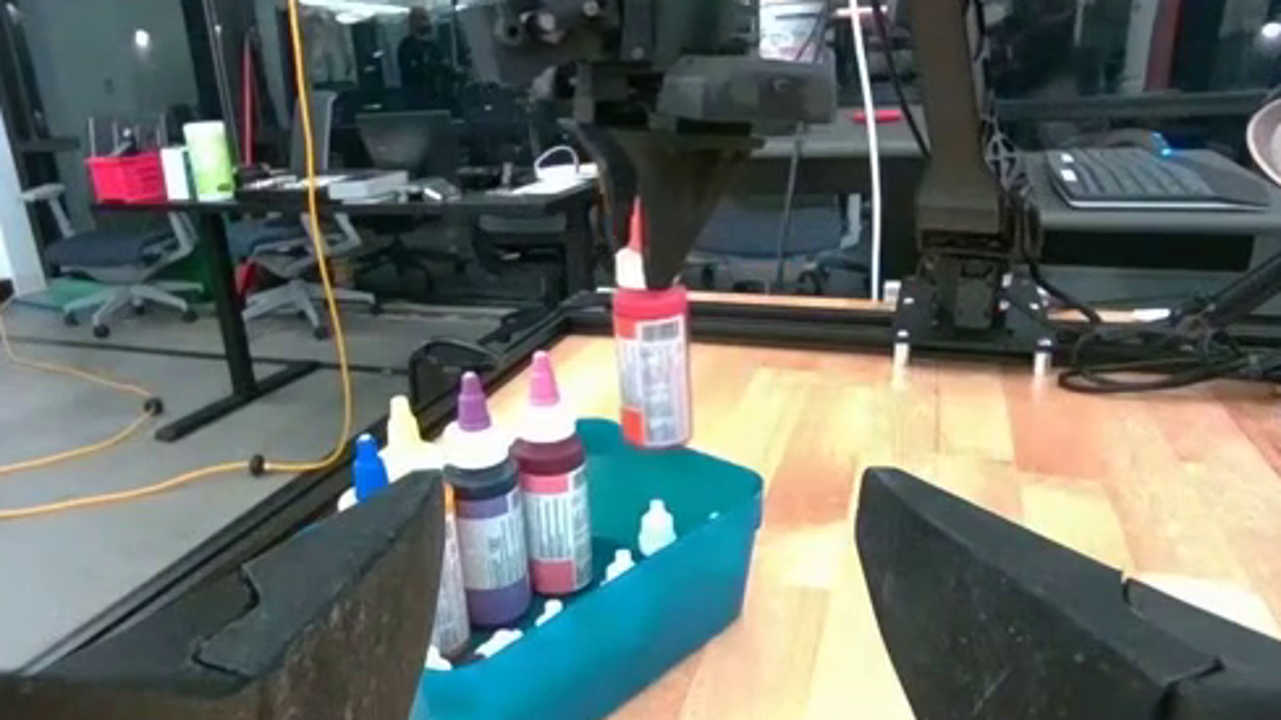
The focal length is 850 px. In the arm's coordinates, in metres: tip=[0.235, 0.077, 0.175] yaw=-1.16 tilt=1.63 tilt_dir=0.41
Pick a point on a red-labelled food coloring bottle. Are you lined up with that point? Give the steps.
Red-labelled food coloring bottle: at (650, 373)
Going straight down, the gripper lands: below the image
Error right in the image ≈ 0.017 m
Error up in the image ≈ 0.279 m
Image right, in the arm's axes = (cos(yaw), sin(yaw)) = (cos(-1.16), sin(-1.16)) = (0.399, -0.917)
Image up, in the arm's axes = (-sin(yaw), cos(yaw)) = (0.917, 0.399)
Move = error right × image right + error up × image up = 0.017 × (0.399, -0.917) + 0.279 × (0.917, 0.399) = (0.263, 0.096) m
Goal = tip + move = (0.235, 0.077) + (0.263, 0.096) = (0.498, 0.173) m
Distance to move = √(0.263² + 0.096²) = 0.280 m
Lined up (within 0.02 m)? 0.280 ≥ 0.02, so no
